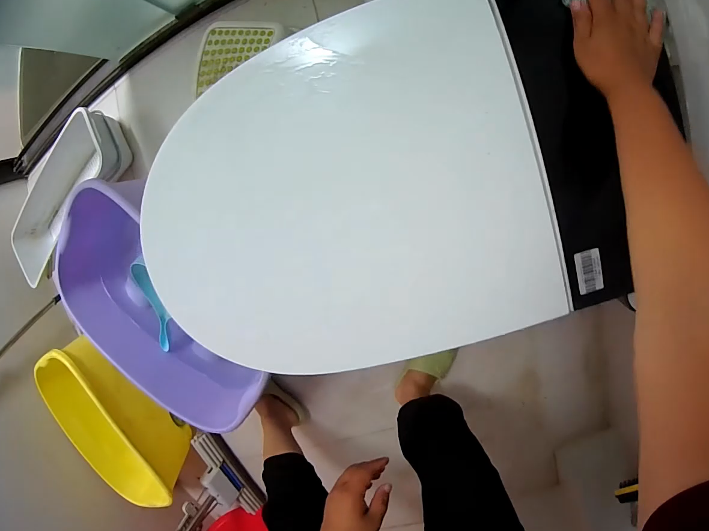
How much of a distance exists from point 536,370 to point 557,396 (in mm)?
113

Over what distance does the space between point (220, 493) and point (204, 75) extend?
1141 mm

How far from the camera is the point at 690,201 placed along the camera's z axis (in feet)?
0.564

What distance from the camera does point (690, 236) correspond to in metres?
0.166

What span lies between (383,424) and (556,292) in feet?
2.479

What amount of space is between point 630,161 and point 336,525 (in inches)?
18.47

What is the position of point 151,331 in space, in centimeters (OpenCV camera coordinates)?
(-49.7, 14.5, 78.1)

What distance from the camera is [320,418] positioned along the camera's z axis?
3.352 feet

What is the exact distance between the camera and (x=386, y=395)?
3.016ft

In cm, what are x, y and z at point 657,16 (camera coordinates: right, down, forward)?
(28.3, -27.2, 21.9)

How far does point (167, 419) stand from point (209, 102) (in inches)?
36.83

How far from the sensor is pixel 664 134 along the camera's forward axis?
0.194 metres

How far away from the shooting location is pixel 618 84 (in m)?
0.222

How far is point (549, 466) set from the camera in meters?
0.933

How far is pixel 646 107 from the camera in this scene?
0.203m

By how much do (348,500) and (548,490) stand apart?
39.27 inches

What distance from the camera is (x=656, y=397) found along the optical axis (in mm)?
142

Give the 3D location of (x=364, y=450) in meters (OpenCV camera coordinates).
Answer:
(0.004, 0.569, 1.053)
